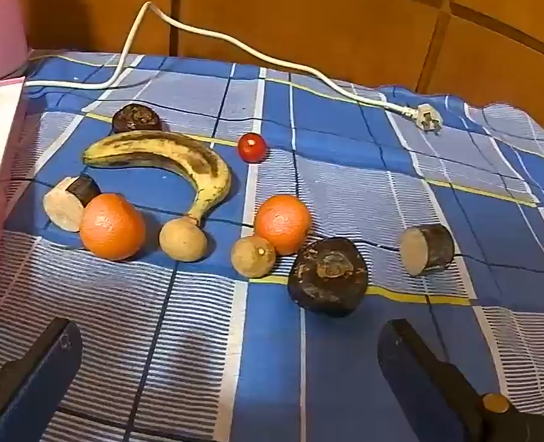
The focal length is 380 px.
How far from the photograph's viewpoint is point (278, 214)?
0.782 ft

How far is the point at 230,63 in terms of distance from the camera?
0.496 metres

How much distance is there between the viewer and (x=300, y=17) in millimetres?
486

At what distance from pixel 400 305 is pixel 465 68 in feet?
1.543

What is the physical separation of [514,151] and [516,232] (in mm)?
221

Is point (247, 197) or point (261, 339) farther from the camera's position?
point (247, 197)

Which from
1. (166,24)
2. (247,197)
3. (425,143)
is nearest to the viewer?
(247,197)

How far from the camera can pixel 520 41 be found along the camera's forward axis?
0.485 meters

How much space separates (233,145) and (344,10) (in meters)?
0.299

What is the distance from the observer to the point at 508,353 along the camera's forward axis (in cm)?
21.7

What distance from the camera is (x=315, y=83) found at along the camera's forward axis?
48.6 cm

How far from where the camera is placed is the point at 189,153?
0.937ft

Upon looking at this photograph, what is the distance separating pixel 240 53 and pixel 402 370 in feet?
1.684

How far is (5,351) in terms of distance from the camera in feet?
0.502

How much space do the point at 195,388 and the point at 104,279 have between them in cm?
8.6

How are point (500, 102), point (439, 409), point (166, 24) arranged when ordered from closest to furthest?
point (439, 409) → point (166, 24) → point (500, 102)

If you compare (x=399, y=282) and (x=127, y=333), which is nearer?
(x=127, y=333)

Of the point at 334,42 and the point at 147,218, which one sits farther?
the point at 334,42

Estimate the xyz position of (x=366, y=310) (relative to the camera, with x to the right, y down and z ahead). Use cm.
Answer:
(5.9, 5.5, 23.1)

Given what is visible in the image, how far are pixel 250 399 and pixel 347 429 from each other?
0.166ft

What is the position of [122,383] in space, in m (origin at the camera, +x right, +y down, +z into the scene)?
(-0.069, 0.079, 0.161)

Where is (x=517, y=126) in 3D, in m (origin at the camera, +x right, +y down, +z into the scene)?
(0.422, -0.154, 0.541)

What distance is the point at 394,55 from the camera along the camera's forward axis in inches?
20.43
